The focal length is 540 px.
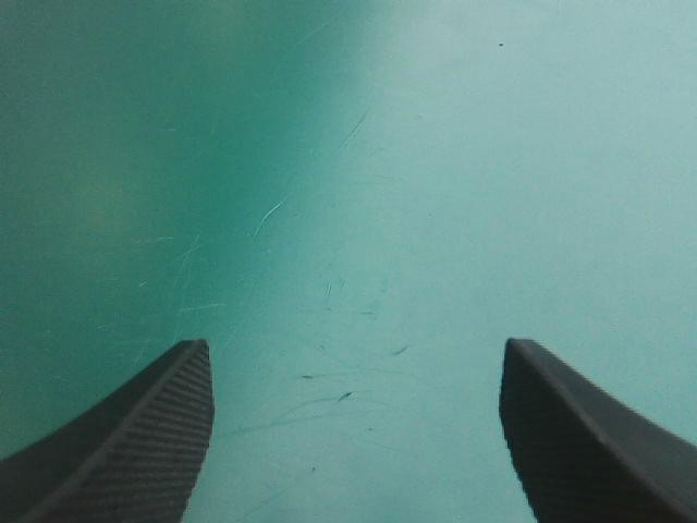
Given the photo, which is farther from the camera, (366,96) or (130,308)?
(366,96)

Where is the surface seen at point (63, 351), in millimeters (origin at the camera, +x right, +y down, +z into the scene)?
(-128, 52, 245)

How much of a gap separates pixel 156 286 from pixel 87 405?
6.1 centimetres

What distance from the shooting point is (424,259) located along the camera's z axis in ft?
0.926

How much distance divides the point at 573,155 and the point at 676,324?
11.3 cm

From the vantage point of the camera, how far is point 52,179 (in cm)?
29.7

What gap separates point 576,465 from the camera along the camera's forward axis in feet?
0.285

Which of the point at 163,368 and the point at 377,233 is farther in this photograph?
the point at 377,233

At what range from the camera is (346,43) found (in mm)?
376

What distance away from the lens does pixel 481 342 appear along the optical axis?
0.259 m

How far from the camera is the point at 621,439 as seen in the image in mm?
78

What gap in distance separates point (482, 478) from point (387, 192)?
15.3 centimetres

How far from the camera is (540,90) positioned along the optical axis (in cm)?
35.9

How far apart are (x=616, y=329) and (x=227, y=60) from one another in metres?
0.282

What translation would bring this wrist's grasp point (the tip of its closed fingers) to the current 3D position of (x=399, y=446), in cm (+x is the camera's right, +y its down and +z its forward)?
(2.1, 5.7, 10.8)

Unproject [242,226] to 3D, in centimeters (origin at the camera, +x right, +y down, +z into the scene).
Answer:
(-5.6, -0.6, 28.8)

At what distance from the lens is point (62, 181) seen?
29.7cm

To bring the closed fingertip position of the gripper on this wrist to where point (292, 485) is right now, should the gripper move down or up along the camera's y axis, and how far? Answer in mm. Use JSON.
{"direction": "down", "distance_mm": 69}

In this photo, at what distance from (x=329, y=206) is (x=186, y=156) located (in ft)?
0.292

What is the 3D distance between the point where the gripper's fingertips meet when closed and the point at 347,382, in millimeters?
127

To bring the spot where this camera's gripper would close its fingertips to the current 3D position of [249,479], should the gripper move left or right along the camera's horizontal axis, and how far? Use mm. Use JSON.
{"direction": "left", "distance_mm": 41}

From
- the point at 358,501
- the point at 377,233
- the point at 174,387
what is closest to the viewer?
the point at 174,387

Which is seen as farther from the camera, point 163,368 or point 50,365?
point 50,365

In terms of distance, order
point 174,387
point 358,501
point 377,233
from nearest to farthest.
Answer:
point 174,387 → point 358,501 → point 377,233

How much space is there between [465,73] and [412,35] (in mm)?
51

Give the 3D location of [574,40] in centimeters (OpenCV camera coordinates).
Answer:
(16.3, -14.1, 39.1)

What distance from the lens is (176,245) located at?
27.9 centimetres
